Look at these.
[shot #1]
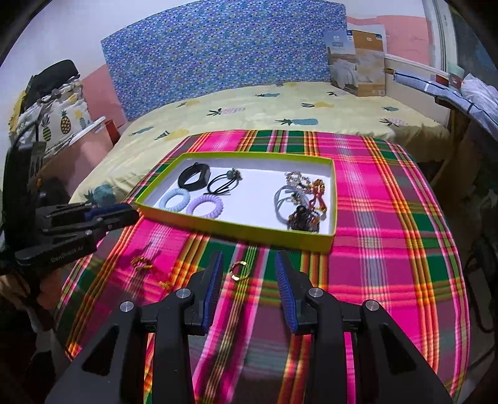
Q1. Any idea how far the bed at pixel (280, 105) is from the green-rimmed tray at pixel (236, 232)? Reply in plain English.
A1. Straight-line distance, the bed at pixel (280, 105) to the green-rimmed tray at pixel (236, 232): 885 mm.

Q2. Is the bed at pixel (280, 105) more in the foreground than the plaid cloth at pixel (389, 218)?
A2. No.

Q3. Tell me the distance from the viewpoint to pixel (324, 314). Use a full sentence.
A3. From where the picture was taken, pixel (324, 314) is about 65 mm away.

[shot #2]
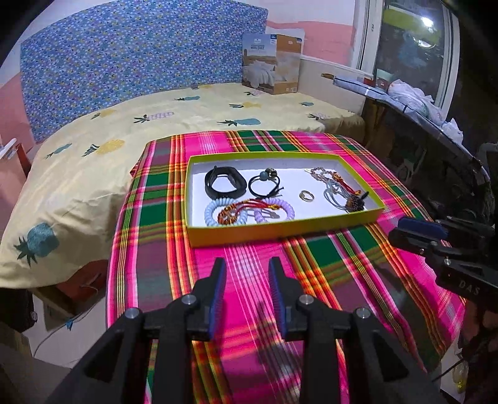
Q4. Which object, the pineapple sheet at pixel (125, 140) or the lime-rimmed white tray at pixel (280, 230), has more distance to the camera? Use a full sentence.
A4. Given the pineapple sheet at pixel (125, 140) and the lime-rimmed white tray at pixel (280, 230), the farther one from the lens is the pineapple sheet.

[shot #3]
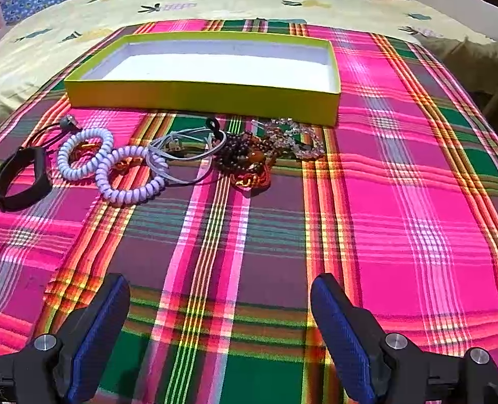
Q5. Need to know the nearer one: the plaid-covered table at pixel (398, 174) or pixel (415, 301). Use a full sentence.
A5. Of the plaid-covered table at pixel (398, 174) and pixel (415, 301), the one in front from the camera's view is pixel (415, 301).

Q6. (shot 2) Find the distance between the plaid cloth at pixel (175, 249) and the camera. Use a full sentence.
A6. The plaid cloth at pixel (175, 249) is at a depth of 200 mm.

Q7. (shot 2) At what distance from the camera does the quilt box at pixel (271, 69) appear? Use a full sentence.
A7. The depth of the quilt box at pixel (271, 69) is 1117 mm.

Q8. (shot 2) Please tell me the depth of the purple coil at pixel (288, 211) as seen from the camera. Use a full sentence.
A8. The purple coil at pixel (288, 211) sits 247 mm from the camera.

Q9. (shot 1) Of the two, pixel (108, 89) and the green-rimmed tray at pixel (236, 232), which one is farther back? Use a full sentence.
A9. Depth comparison of pixel (108, 89) and the green-rimmed tray at pixel (236, 232): the farther is pixel (108, 89).

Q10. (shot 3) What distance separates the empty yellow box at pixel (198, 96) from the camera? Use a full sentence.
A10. In camera coordinates, the empty yellow box at pixel (198, 96) has a depth of 266 mm.

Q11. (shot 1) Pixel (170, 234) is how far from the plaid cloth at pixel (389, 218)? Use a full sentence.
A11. From the plaid cloth at pixel (389, 218) to pixel (170, 234) it is 305 mm.

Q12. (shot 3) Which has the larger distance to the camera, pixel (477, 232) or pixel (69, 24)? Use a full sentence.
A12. Between pixel (477, 232) and pixel (69, 24), the one lying at greater depth is pixel (69, 24).

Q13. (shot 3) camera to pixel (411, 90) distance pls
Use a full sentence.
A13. The distance from the camera to pixel (411, 90) is 332 mm.

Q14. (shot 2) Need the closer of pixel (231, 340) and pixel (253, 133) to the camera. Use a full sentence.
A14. Between pixel (231, 340) and pixel (253, 133), the one more in the foreground is pixel (231, 340).

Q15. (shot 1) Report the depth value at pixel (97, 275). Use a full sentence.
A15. From where the picture was taken, pixel (97, 275) is about 206 mm away.

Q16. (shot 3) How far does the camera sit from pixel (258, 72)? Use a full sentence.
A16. As far as I can tell, pixel (258, 72) is 338 mm from the camera.

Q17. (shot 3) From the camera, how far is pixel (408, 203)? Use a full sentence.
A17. The image puts pixel (408, 203) at a depth of 209 mm.

